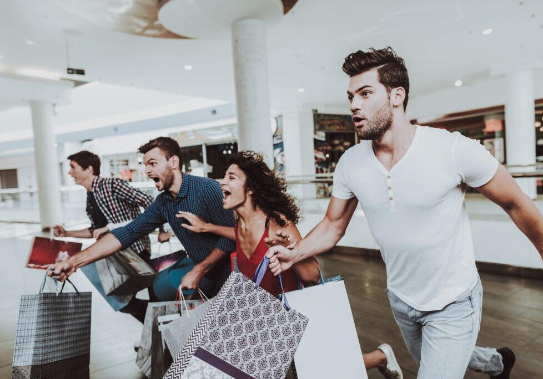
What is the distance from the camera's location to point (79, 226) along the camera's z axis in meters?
13.7

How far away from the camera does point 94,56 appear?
7898mm

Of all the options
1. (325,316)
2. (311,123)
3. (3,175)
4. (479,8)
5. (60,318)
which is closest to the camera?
(325,316)

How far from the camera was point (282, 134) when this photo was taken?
15977 millimetres

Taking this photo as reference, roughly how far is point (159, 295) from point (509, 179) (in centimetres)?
233

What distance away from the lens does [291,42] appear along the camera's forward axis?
7.75 meters

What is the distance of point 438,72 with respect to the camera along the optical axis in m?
10.9

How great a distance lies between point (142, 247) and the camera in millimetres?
3492

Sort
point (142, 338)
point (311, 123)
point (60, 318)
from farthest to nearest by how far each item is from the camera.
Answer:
point (311, 123), point (142, 338), point (60, 318)

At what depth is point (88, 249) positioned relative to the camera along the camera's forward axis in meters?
2.49

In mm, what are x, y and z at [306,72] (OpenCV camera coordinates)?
(926, -3132, 10289)

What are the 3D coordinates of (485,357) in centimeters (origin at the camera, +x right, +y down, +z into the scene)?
(116, 91, 209)

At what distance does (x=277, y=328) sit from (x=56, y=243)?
2518mm

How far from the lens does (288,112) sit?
15.5 meters

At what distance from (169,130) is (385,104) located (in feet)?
57.4

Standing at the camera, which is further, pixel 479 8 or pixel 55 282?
pixel 479 8

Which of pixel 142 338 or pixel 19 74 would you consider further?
pixel 19 74

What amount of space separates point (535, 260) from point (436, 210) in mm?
4458

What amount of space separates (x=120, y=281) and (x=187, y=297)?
0.50 m

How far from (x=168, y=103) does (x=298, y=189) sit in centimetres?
1113

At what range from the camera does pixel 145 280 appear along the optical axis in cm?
284

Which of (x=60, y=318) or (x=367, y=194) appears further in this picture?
(x=60, y=318)

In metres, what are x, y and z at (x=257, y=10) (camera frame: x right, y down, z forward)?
(-0.19, -2.50, 5.38)
